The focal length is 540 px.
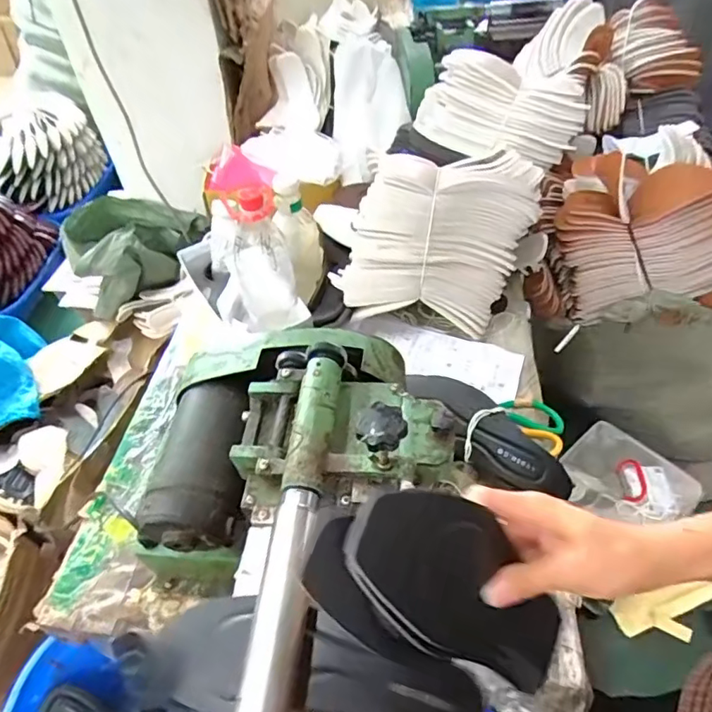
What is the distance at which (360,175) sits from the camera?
42.44 inches

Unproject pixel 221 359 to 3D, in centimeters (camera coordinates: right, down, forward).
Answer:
(-14.6, 0.4, 58.8)

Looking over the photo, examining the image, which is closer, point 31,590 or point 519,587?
point 519,587

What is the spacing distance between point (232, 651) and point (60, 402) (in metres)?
1.14

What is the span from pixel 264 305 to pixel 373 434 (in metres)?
0.47

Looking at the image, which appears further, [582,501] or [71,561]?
[582,501]

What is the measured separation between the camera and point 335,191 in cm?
104.9

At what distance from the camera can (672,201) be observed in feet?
2.55

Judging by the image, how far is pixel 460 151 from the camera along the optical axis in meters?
0.93

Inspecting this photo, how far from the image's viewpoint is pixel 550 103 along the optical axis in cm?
86.9

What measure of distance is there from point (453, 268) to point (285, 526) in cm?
53.6

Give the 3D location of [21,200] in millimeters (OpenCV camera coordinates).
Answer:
(-1238, -575, 1994)

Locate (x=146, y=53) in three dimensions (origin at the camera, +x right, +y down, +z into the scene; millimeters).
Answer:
(-425, -614, 1093)

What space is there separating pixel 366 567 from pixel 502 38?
4.207 ft

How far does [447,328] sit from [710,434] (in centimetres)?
75.3

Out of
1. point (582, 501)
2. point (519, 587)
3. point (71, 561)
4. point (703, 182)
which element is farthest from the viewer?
point (582, 501)

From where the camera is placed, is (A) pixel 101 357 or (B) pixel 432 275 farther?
(A) pixel 101 357

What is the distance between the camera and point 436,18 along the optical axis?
113.7cm

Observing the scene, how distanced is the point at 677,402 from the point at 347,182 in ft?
2.74

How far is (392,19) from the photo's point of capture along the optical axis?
2.13 metres

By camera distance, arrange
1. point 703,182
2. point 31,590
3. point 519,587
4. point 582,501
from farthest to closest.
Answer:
point 582,501, point 31,590, point 703,182, point 519,587

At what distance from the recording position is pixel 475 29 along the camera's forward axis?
1.19 meters

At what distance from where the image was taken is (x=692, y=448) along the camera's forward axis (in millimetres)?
1252
